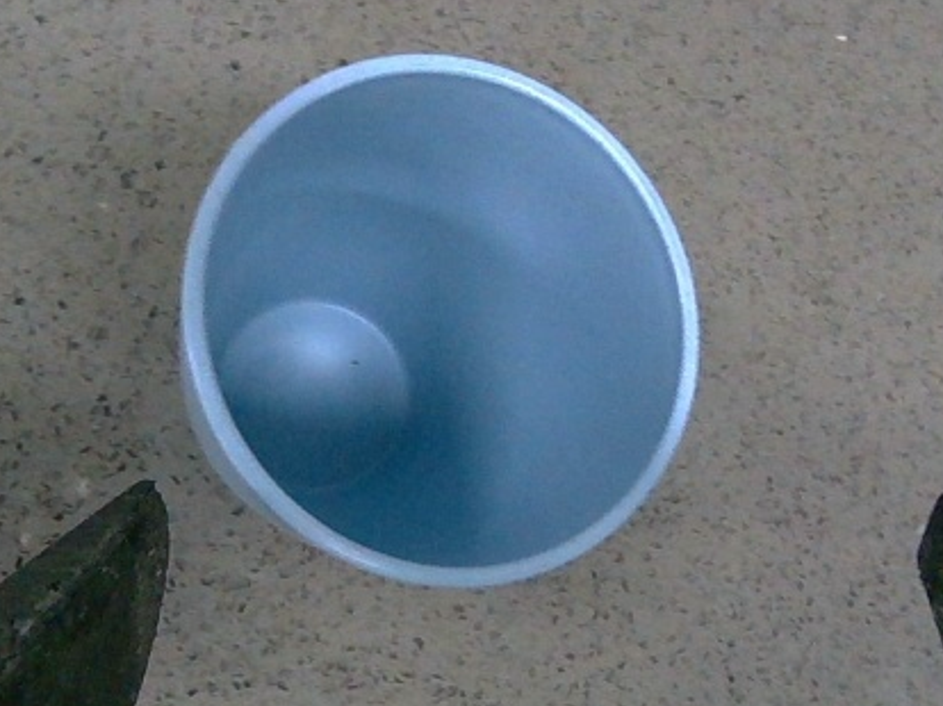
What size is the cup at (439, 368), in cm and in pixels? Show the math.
Real size ~ 7.4 cm
Endpoints: (439, 55), (439, 584)
Apparent size = 584 - 55 = 529 px
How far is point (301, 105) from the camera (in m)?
0.124
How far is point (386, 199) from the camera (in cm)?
17.5
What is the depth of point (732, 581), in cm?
25.6
